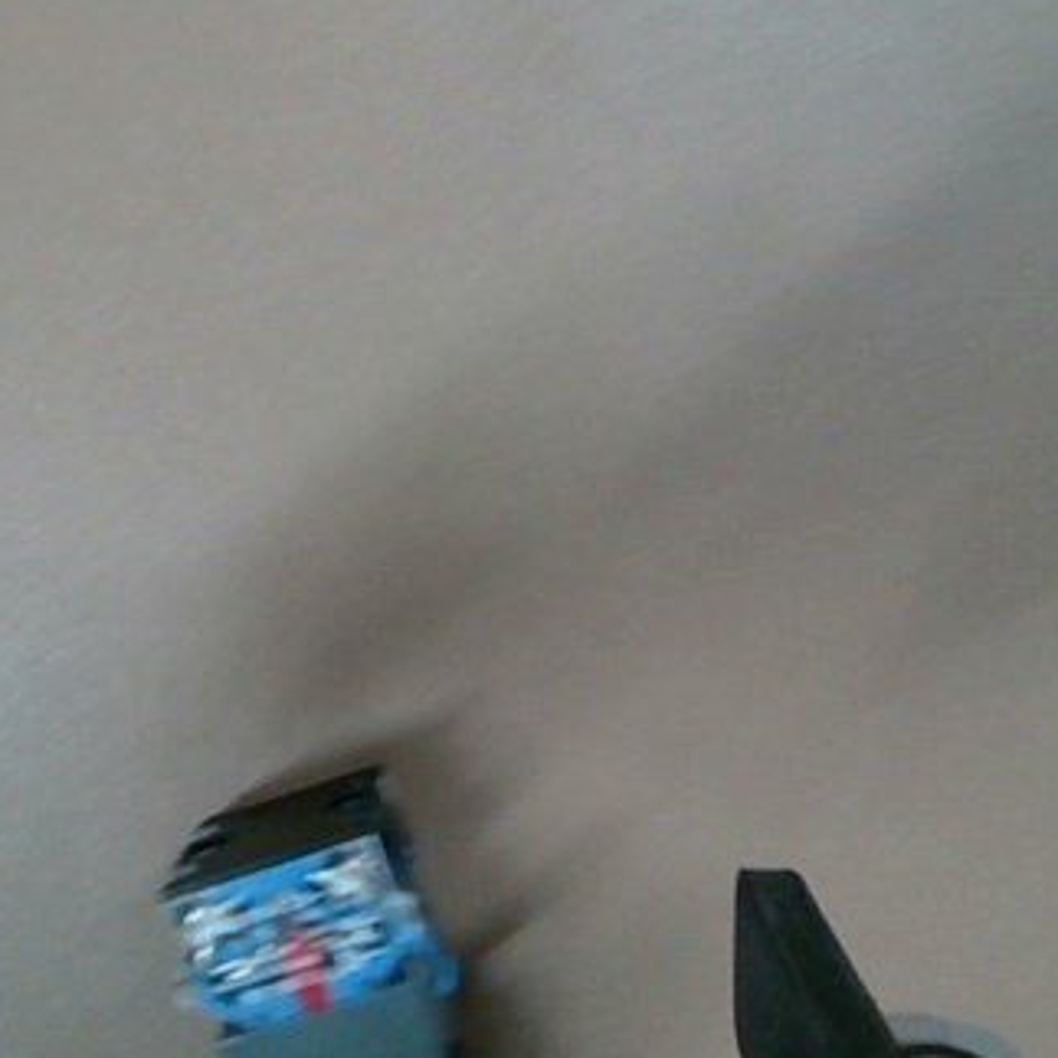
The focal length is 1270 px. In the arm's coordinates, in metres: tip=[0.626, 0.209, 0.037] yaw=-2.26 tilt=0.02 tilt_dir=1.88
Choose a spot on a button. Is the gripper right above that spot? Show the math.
Button: pixel (319, 951)
Where the gripper would land: (384, 810)
Error right in the picture ≈ -0.009 m
Error up in the picture ≈ -0.018 m
Picture right, in the arm's axes = (cos(yaw), sin(yaw)) = (cos(-2.26), sin(-2.26)) = (-0.636, -0.772)
Picture up, in the arm's axes = (-sin(yaw), cos(yaw)) = (0.772, -0.636)
Move = error right × picture right + error up × picture up = -0.009 × (-0.636, -0.772) + (-0.018) × (0.772, -0.636) = (-0.008, 0.018) m
Goal = tip + move = (0.626, 0.209) + (-0.008, 0.018) = (0.618, 0.227) m
Length of the move = √((-0.008)² + 0.018²) = 0.01970 m
Lined up (within 0.02 m)? 0.01970 < 0.02, so yes
